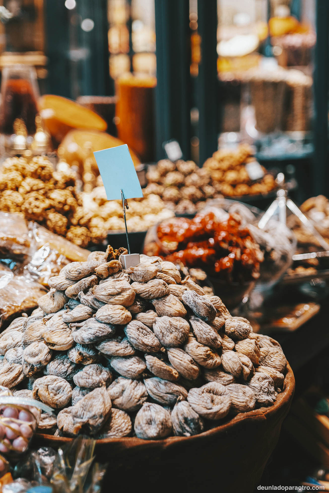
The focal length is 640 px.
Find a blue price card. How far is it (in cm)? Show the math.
Position in the image: (118, 172)
Endpoints: (107, 149), (129, 198)
Apparent size = sqrt((129 - 107)**2 + (198 - 149)**2) = 54 px
True size ~ 5.7 cm
Depth = focal length * true size / apparent size = 640 * 5.7 / 54 = 67.6 cm
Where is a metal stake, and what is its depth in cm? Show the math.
Position in the image: (124, 208)
Endpoints: (121, 188), (129, 254)
Apparent size = sqrt((129 - 121)**2 + (254 - 188)**2) = 66 px
True size ~ 7.1 cm
Depth = focal length * true size / apparent size = 640 * 7.1 / 66 = 68.8 cm
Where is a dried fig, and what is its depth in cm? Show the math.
Position in the image: (92, 410)
Endpoints: (81, 429), (105, 388)
Apparent size = sqrt((105 - 81)**2 + (429 - 388)**2) = 48 px
True size ~ 4.2 cm
Depth = focal length * true size / apparent size = 640 * 4.2 / 48 = 56.0 cm
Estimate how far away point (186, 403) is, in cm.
57.7
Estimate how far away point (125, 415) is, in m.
0.58
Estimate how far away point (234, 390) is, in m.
0.59
